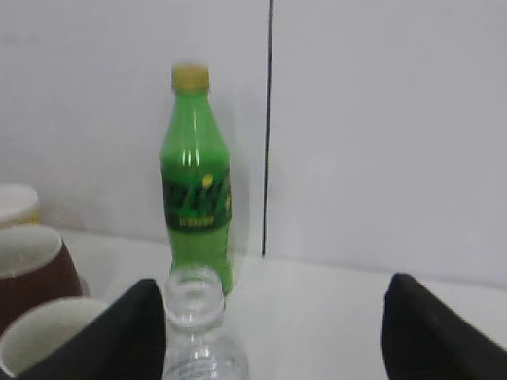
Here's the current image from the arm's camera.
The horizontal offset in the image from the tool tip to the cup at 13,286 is 198 millimeters left.
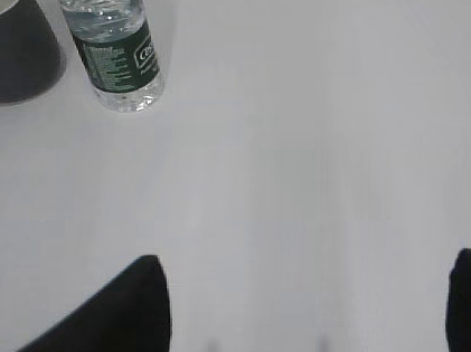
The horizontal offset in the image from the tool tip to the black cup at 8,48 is 225 millimeters left.
